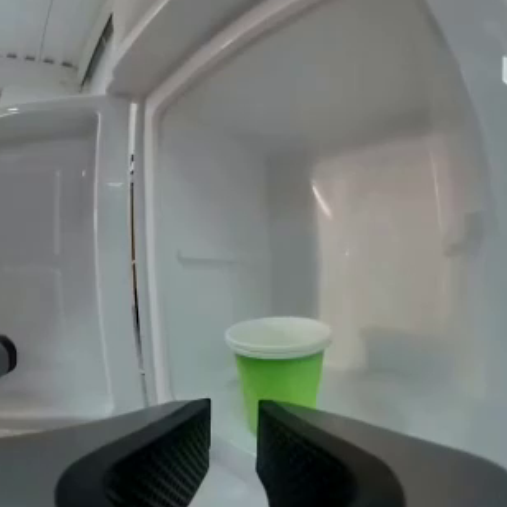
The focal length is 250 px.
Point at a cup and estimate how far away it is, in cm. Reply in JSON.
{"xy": [279, 354], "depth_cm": 14.4}
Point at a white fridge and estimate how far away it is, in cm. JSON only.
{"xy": [330, 129], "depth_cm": 24.4}
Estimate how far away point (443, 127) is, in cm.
16.1
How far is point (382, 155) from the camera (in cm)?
22.4
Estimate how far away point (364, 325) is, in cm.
24.7
